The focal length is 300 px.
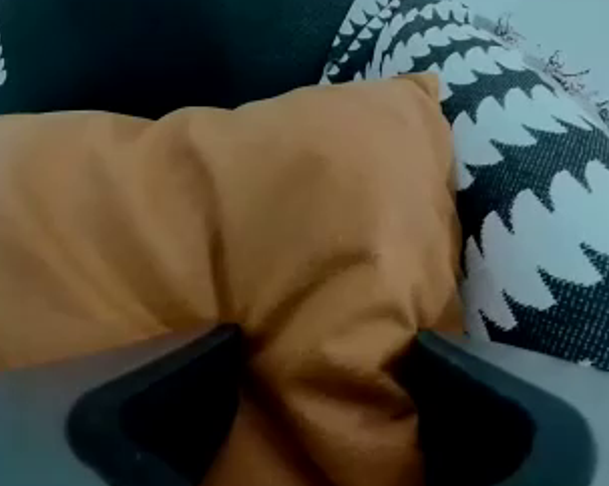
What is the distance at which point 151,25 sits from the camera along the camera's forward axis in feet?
0.865

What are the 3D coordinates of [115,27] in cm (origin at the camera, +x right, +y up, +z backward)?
(-22.3, 23.6, -26.4)

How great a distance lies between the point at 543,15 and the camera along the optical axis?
11.32 inches

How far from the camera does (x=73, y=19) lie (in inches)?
10.05

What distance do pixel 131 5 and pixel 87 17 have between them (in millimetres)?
64

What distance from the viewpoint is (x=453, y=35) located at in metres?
0.179

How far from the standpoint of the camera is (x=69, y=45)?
0.894 ft

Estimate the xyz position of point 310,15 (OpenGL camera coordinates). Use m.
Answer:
(0.003, 0.231, -0.255)

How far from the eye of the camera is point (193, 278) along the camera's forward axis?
102 millimetres

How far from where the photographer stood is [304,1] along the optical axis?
0.247 m

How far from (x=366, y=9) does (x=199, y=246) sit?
29.1 cm

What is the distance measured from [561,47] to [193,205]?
1.877 ft

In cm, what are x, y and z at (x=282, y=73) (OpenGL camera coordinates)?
(-2.6, 18.2, -29.4)

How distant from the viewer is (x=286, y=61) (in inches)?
11.25

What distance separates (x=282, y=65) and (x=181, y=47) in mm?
115

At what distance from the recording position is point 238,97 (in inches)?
12.20

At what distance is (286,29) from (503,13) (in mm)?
320
